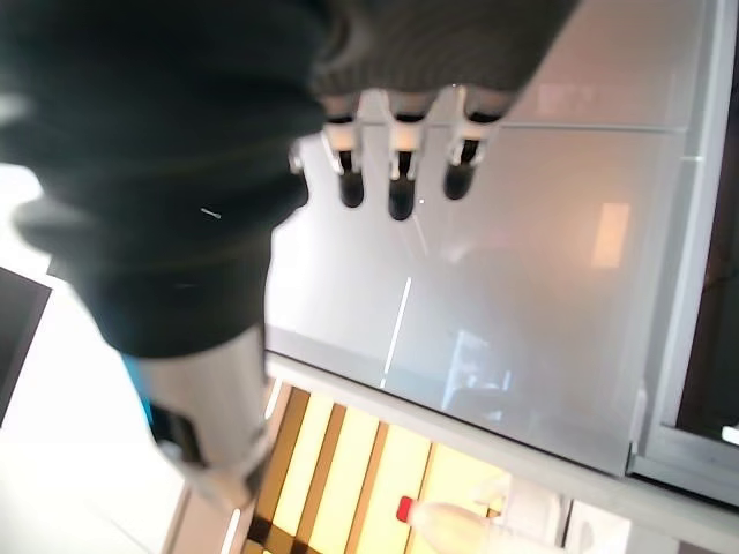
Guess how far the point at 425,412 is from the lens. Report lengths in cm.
44.1
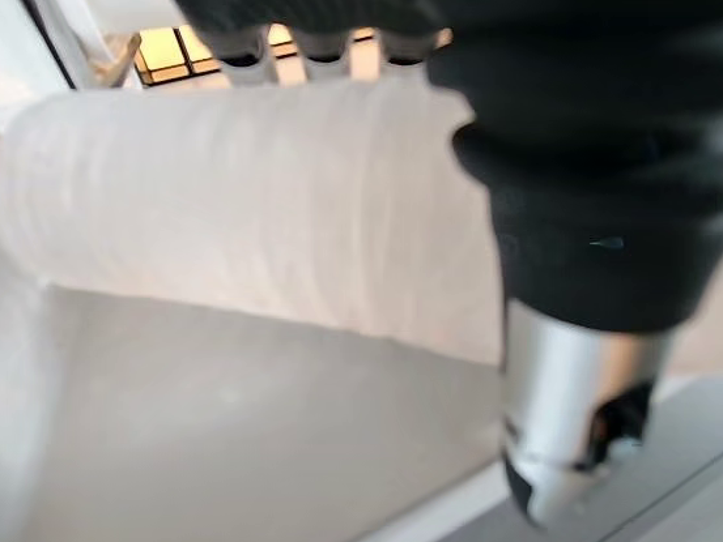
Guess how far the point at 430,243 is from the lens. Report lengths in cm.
9.2
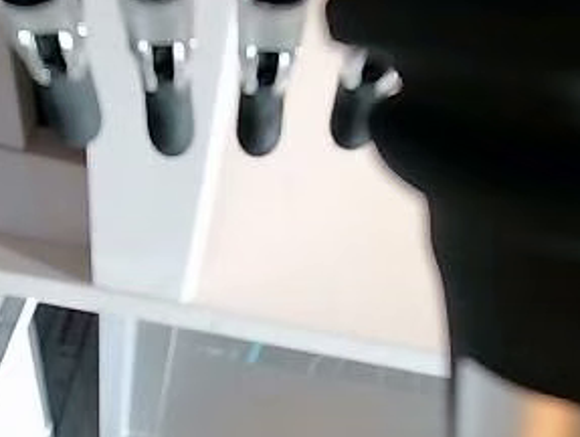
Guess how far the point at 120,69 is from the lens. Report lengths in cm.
24.1
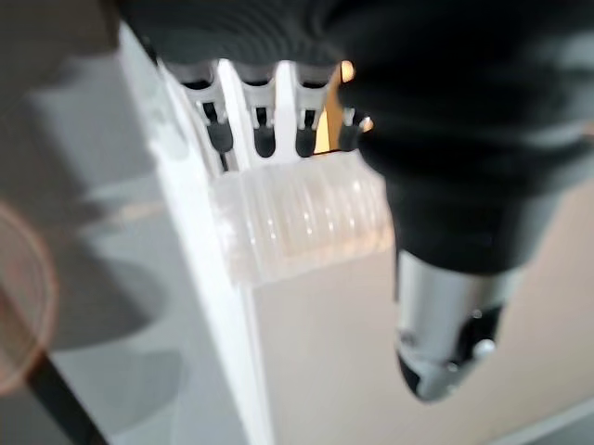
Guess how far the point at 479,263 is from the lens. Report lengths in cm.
6.2
